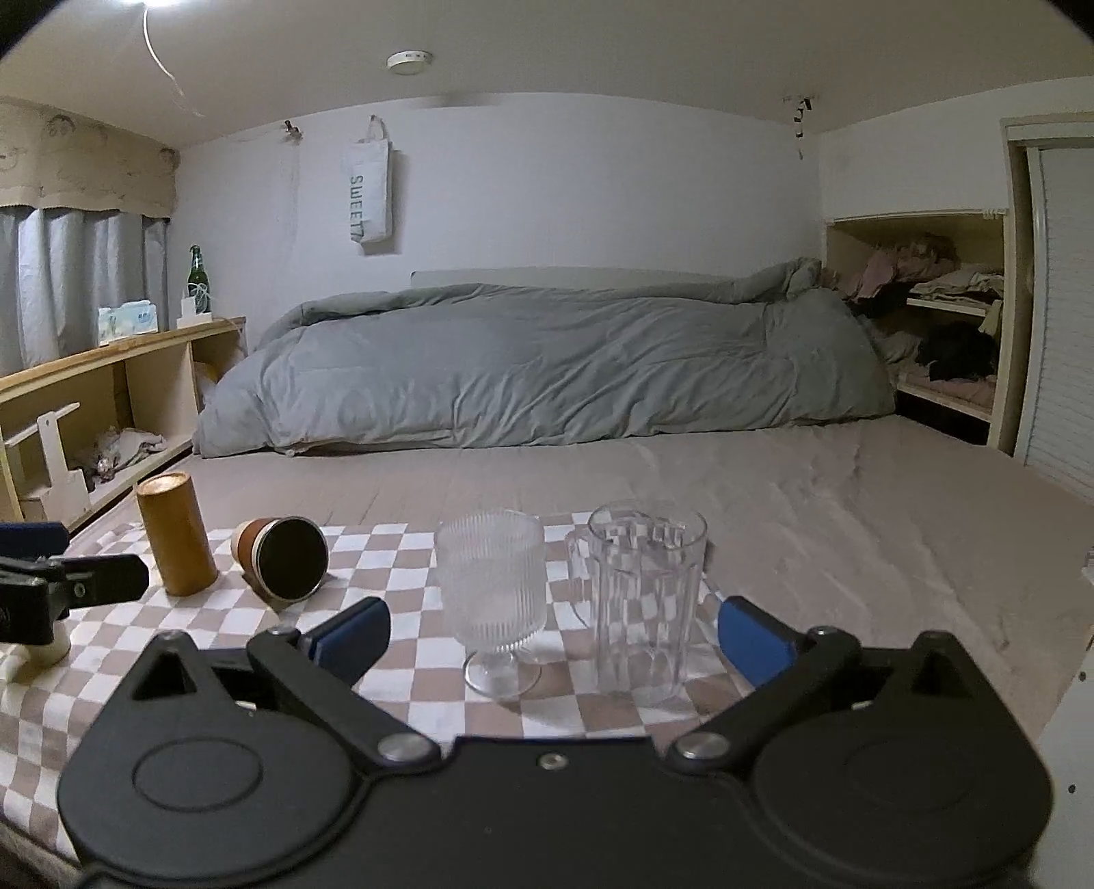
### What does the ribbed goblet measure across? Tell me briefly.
The ribbed goblet: about 2.7 inches.

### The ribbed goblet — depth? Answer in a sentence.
That's 12.3 inches.

